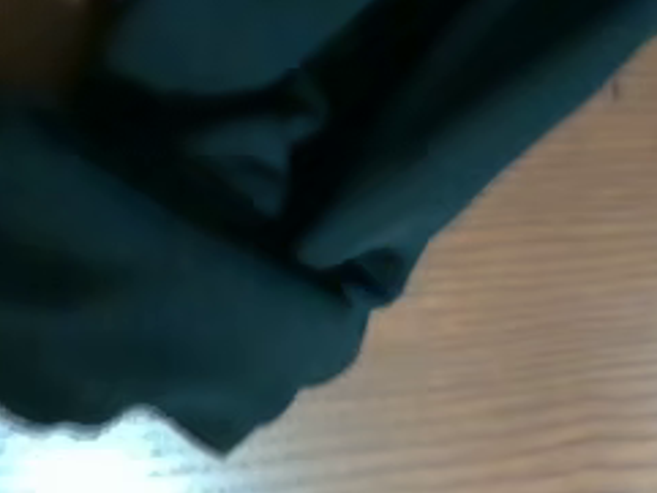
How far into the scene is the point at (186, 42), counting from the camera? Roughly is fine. 20 centimeters.
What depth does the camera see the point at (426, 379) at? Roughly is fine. 27 centimeters.
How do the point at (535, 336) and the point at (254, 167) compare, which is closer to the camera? The point at (254, 167).
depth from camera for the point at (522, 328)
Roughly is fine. 28 centimeters.
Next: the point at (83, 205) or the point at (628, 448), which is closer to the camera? The point at (83, 205).
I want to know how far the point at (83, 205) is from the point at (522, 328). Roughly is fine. 15 centimeters.
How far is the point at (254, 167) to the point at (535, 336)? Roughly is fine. 12 centimeters.
